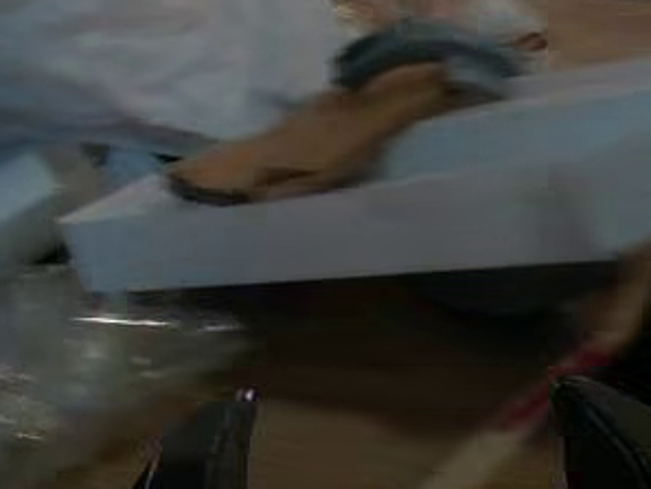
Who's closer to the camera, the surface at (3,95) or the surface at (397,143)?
The surface at (397,143).
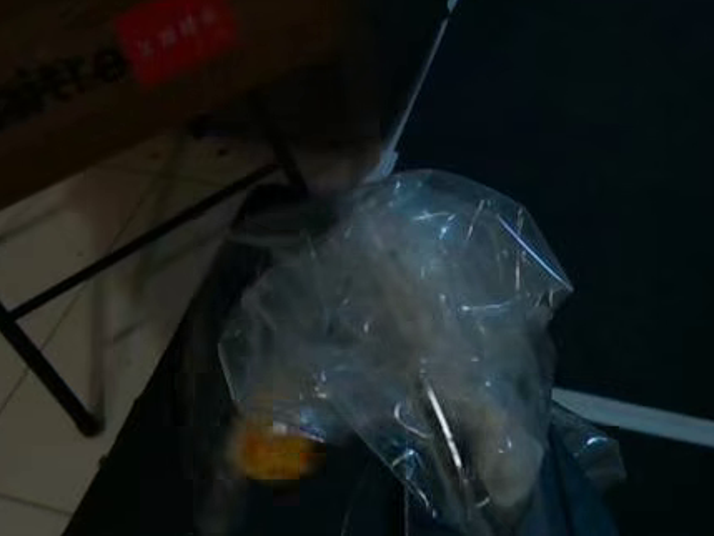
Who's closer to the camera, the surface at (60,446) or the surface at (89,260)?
The surface at (60,446).
